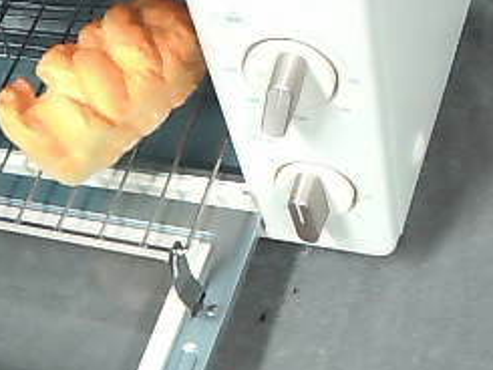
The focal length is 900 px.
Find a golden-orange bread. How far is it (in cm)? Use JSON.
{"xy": [113, 83], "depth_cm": 40.6}
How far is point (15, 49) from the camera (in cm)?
54.0
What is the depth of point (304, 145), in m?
0.379
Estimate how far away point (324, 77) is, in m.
0.336
